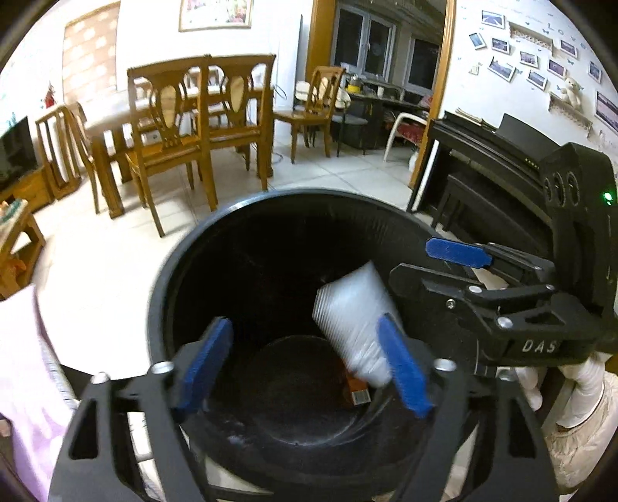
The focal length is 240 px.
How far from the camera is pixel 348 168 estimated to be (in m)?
2.194

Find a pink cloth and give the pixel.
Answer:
[27,379]

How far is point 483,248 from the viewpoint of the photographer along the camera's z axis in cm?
14.2

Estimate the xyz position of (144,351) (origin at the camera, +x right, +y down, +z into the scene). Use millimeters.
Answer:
(-647, 376, 758)

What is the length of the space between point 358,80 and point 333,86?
31.15 inches

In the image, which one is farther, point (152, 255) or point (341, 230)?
point (152, 255)

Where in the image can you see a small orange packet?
(357,390)

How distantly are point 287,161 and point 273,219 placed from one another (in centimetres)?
213.2

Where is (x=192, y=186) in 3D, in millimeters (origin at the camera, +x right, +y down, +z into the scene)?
(-871, -564, 1669)

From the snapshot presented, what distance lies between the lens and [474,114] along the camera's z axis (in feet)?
3.588

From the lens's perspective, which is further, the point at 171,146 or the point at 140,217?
the point at 140,217

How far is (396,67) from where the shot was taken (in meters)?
3.326

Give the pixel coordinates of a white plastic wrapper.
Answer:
(353, 328)

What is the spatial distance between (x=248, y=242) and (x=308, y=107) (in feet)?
8.371

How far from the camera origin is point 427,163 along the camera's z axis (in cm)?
139.3

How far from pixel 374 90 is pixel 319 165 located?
5.954 ft

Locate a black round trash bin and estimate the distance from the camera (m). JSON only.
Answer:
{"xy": [185, 251], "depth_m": 0.172}

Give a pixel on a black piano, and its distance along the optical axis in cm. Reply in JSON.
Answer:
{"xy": [494, 166], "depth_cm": 81.8}

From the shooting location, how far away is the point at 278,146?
246.1 cm

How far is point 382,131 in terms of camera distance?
8.986 feet

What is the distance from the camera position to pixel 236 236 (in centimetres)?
22.3

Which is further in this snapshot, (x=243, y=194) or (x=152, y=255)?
(x=243, y=194)
